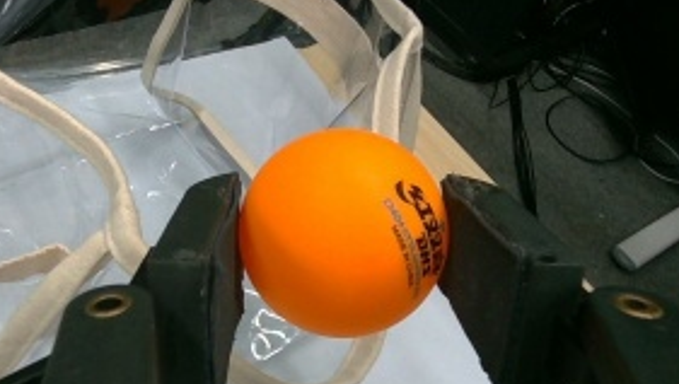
Query: So how far away from us is the orange ball located at x=341, y=230 in this picture?
1. 3.7 cm 2. 7.6 cm
Result: 2
Query: So how far away from us is point x=523, y=322 in this picture?
1. 7.3 cm 2. 14.9 cm
Result: 1
Query: So how far away from us is point x=271, y=61 in this picture?
1. 48.8 cm 2. 18.9 cm 3. 11.8 cm 4. 30.4 cm
Result: 1
